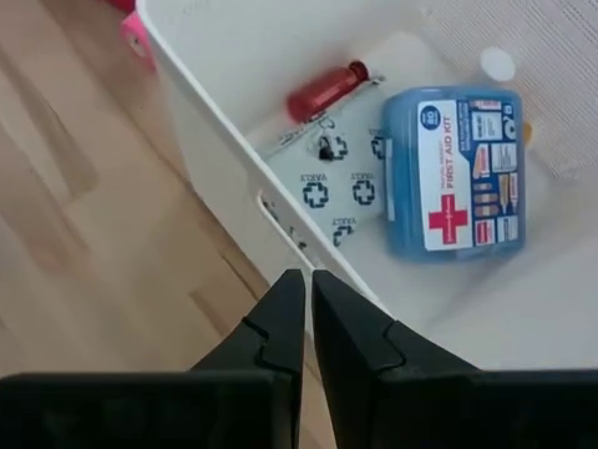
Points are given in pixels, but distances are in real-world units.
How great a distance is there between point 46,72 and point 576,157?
552mm

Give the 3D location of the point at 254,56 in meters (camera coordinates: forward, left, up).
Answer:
(0.326, 0.036, 0.136)

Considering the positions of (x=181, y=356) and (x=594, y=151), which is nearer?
(x=181, y=356)

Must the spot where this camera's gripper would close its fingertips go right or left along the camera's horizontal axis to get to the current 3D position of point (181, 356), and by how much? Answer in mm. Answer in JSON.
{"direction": "left", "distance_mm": 107}

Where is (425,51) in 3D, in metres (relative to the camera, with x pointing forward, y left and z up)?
(0.479, -0.147, 0.202)

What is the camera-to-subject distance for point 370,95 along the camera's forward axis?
0.395 meters

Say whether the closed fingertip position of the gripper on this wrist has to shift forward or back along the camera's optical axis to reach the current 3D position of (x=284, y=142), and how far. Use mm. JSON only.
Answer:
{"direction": "forward", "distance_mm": 248}

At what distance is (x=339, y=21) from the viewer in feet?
1.239

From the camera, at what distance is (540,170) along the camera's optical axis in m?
0.466

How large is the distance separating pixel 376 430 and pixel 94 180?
0.375 meters

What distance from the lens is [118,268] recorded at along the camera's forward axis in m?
0.351

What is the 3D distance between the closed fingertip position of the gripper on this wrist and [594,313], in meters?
0.254

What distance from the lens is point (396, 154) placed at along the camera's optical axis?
0.367 meters

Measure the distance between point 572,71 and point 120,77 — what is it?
0.440 meters

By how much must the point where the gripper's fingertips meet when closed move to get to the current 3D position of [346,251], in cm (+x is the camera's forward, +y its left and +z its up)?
(28.4, -4.1, -0.7)

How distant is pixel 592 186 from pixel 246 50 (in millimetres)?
355

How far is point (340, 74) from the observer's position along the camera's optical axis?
0.416 meters

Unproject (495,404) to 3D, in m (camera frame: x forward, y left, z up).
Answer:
(0.036, -0.017, -0.016)

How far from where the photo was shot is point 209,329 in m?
0.354

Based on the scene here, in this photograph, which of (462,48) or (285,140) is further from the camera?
(462,48)

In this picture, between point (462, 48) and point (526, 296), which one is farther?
point (462, 48)

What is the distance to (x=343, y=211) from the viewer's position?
1.213 feet

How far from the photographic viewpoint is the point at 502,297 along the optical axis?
360mm

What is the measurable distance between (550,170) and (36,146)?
536 mm

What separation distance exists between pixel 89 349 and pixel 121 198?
5.33 inches
